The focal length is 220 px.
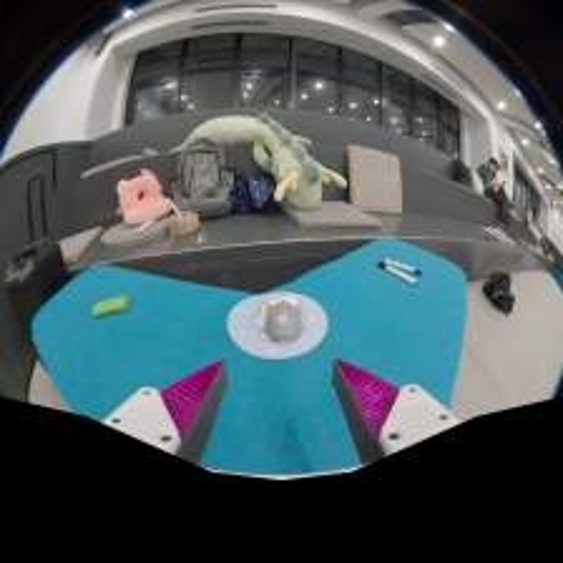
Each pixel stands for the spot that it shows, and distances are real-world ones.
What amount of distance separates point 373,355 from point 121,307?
55.5 centimetres

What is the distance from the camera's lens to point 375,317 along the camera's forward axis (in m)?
0.448

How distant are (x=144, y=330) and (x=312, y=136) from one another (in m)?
1.931

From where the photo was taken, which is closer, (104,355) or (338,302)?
(104,355)

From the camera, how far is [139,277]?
572mm

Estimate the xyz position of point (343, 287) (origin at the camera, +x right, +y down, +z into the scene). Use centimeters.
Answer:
(15.8, 1.8, 55.4)

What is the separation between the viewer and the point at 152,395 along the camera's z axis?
9.0 centimetres

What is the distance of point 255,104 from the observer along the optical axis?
203.3cm

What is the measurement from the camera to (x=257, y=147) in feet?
3.534

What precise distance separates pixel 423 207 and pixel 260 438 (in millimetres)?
2100

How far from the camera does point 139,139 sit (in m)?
1.232

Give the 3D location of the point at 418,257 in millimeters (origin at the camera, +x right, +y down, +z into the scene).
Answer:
(545, -92, 753)

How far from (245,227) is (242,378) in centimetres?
76.9

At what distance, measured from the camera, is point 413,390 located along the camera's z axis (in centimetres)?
9.4

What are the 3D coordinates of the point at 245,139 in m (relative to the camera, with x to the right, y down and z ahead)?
(-0.210, -0.805, 1.058)

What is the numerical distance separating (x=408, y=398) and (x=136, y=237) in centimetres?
102.1

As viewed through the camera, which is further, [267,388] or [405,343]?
[405,343]

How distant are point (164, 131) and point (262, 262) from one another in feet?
4.968

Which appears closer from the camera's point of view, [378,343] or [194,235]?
[378,343]

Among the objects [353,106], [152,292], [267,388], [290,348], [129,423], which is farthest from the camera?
[353,106]

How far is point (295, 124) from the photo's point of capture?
1537 mm

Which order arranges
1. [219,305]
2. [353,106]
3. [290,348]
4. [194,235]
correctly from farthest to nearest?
[353,106] > [194,235] > [219,305] > [290,348]

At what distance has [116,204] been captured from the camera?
1012mm
